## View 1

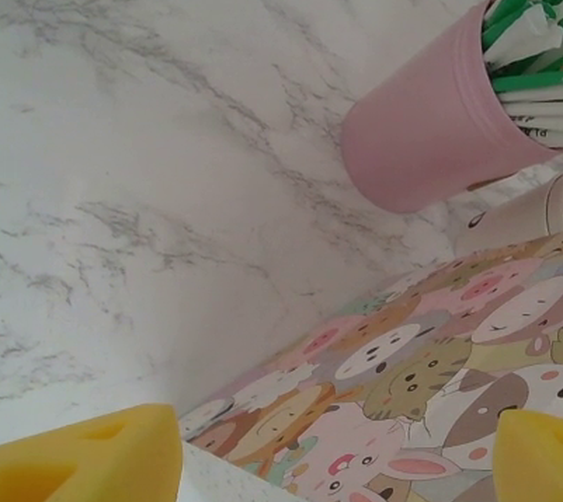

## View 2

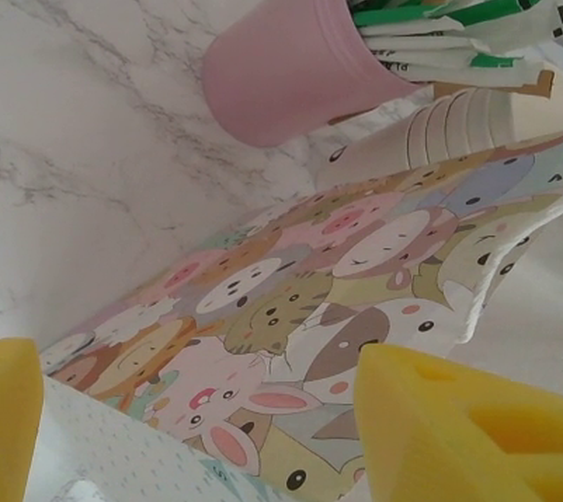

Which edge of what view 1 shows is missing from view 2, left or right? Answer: left
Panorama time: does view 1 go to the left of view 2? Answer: yes
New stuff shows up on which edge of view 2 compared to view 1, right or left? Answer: right
